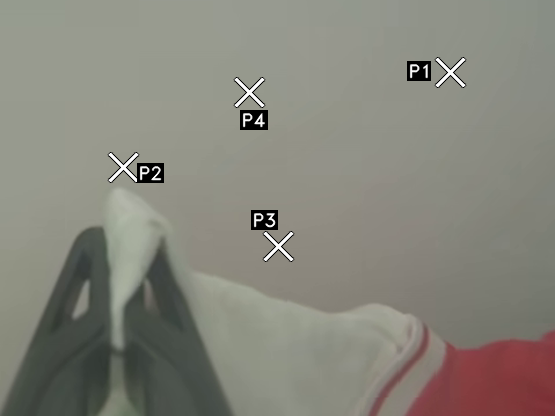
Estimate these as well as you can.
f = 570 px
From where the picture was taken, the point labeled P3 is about 0.37 m away.
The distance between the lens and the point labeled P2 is 0.30 m.
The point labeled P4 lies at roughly 0.32 m from the camera.
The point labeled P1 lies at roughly 0.38 m from the camera.
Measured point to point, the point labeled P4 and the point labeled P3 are 0.10 m apart.
